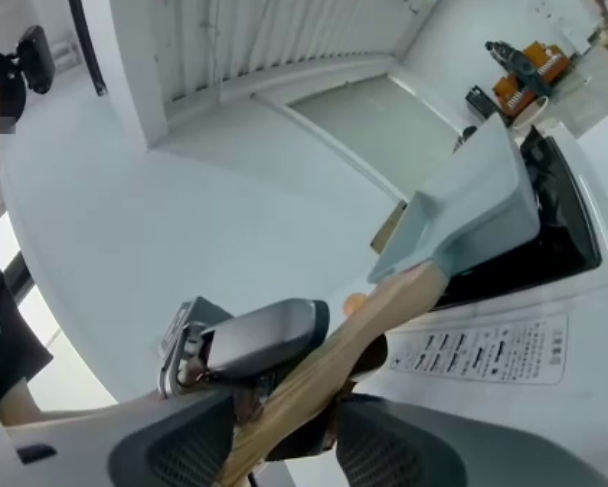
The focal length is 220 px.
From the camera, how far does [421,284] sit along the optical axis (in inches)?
4.83

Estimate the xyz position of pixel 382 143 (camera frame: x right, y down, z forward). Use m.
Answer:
(0.960, -1.241, 2.575)

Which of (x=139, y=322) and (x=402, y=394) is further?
(x=139, y=322)

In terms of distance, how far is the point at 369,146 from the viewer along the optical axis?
8.017 feet

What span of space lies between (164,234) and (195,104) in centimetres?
117.7

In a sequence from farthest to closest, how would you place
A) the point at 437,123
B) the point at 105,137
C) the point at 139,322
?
1. the point at 437,123
2. the point at 105,137
3. the point at 139,322

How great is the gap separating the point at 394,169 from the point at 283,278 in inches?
76.34

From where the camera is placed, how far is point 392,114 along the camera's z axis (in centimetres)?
311.1

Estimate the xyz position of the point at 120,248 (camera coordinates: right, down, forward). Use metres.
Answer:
(-1.048, -0.012, 1.007)

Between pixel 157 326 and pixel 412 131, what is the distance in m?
3.841

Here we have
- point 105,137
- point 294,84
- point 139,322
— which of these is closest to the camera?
point 139,322

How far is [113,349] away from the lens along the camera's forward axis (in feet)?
2.517

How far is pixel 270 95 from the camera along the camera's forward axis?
2097 mm

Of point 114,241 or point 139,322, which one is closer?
point 139,322

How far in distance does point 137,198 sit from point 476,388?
1630 millimetres

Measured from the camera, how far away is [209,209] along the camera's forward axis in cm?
127.7

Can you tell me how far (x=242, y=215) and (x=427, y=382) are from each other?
4.333 feet

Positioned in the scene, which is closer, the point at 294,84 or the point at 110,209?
the point at 110,209

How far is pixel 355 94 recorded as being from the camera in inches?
120.12

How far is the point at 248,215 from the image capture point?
52.59 inches

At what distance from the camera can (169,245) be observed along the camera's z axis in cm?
110.4

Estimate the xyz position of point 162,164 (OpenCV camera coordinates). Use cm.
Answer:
(-97.1, -58.7, 133.5)

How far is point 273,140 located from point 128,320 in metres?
1.631
